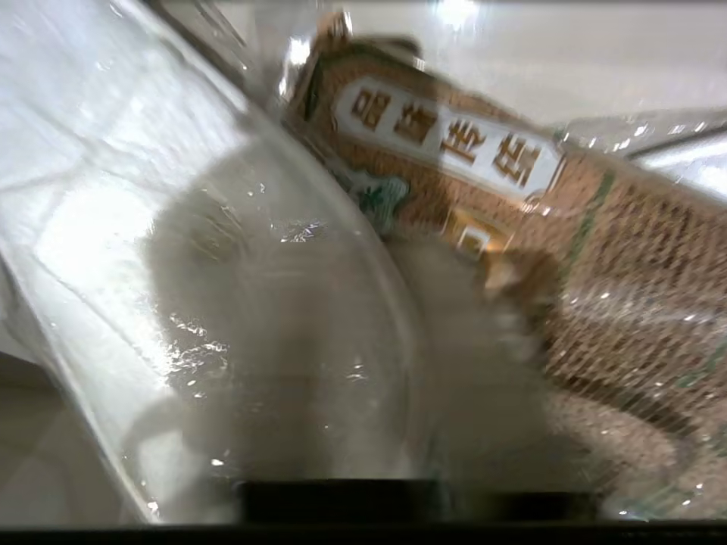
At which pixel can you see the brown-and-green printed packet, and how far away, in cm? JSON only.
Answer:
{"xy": [525, 227], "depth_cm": 16.5}

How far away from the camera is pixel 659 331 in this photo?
6.14 inches

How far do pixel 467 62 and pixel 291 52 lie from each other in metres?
0.071

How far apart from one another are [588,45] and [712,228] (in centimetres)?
8.5

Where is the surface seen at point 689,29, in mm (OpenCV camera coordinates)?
(121, -91, 190)

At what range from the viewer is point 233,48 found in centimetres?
20.3

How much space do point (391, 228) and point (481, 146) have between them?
0.136 feet

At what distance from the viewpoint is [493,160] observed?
16.9 cm

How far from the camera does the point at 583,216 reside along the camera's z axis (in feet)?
0.533

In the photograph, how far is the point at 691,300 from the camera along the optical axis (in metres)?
0.155

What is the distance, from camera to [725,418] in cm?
15.9

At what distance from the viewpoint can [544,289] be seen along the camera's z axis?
16.2 cm

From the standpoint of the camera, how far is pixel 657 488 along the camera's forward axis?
0.173m

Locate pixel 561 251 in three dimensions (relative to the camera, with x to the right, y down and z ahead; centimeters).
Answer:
(6.3, -0.7, 16.2)

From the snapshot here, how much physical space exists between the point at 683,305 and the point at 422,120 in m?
0.102
